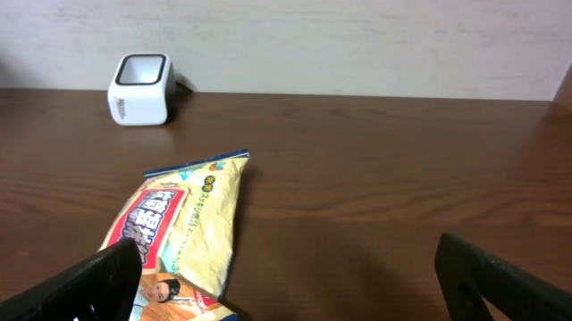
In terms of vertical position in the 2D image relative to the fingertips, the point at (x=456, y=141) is further up.
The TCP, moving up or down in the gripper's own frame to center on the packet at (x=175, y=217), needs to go 76 millimetres down.
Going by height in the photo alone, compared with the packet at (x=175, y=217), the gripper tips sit lower.
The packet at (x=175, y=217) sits 178 millimetres from the gripper's fingertips.
